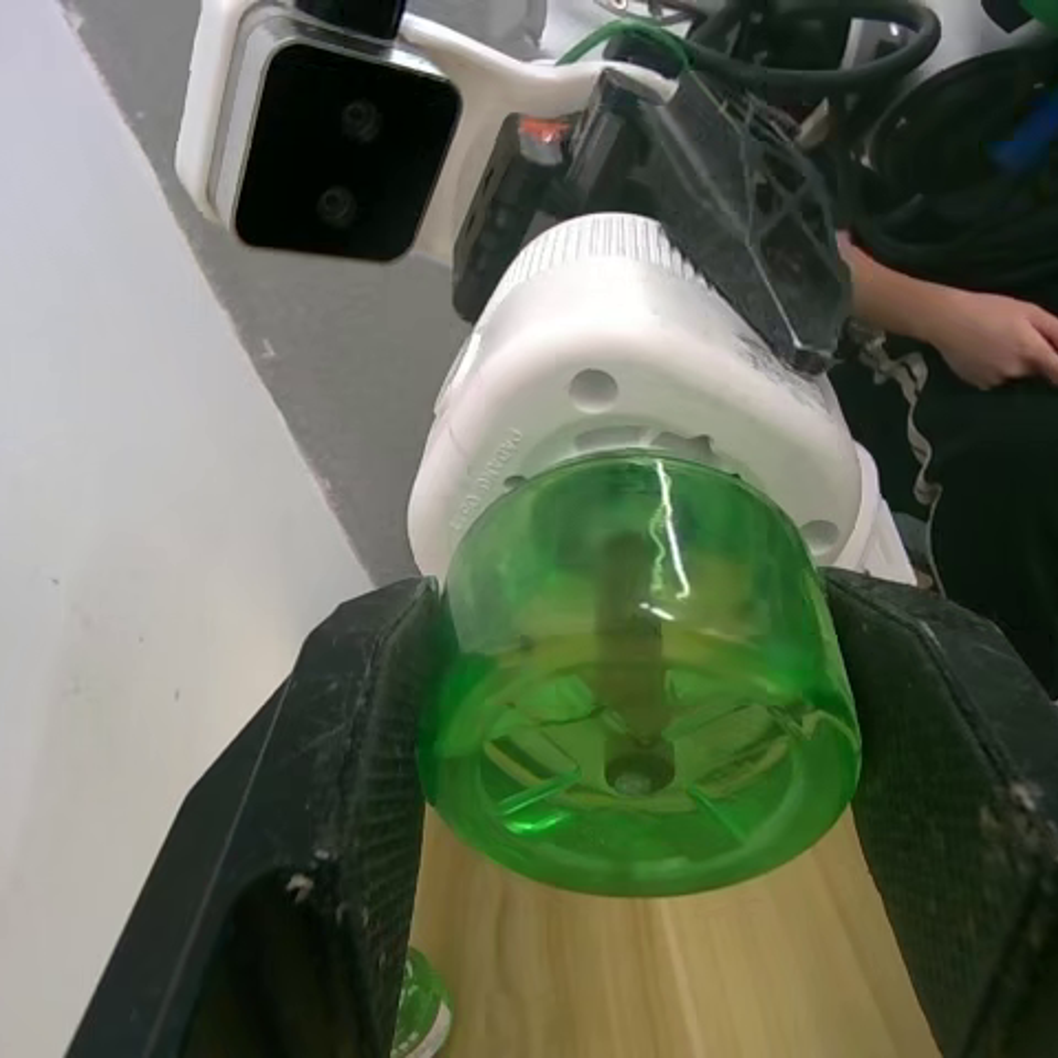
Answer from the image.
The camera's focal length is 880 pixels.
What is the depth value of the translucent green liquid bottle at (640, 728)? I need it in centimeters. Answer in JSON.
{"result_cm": 8.3}
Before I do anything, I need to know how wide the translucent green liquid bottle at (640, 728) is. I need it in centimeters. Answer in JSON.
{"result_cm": 3.8}
